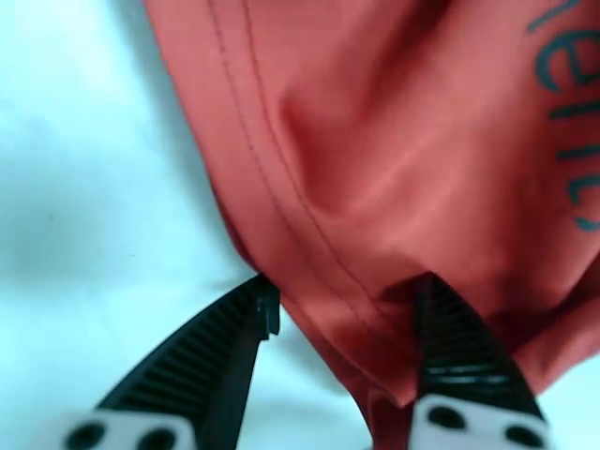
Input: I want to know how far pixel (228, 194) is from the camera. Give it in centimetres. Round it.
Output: It's about 11 centimetres away.
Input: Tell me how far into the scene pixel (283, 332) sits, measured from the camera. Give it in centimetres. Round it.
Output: Its depth is about 14 centimetres.
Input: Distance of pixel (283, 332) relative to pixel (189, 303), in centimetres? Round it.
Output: approx 3 centimetres
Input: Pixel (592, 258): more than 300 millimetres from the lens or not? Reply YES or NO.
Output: NO
